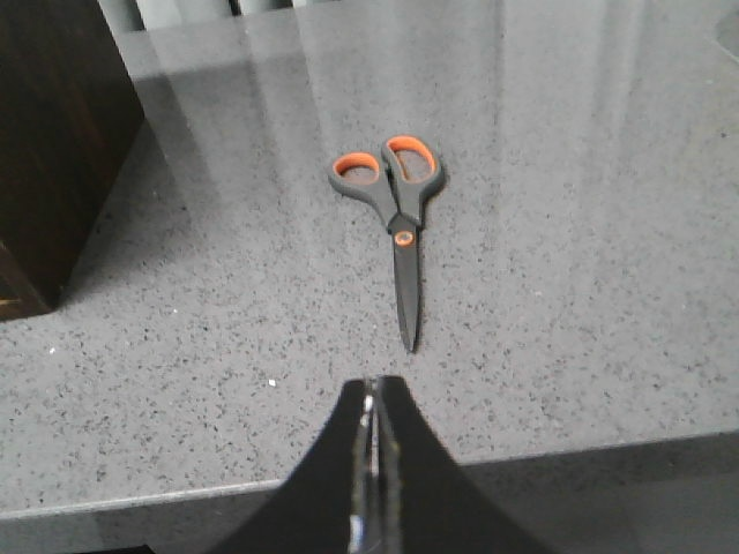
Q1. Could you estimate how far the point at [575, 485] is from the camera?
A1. 25.3 centimetres

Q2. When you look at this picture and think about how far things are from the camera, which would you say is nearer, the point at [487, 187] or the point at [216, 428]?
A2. the point at [216, 428]

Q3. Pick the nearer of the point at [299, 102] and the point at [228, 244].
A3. the point at [228, 244]

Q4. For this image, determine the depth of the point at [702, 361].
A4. 25.9 centimetres

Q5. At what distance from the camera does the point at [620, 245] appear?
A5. 32.1 centimetres

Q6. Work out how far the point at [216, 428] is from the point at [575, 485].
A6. 16.4 centimetres

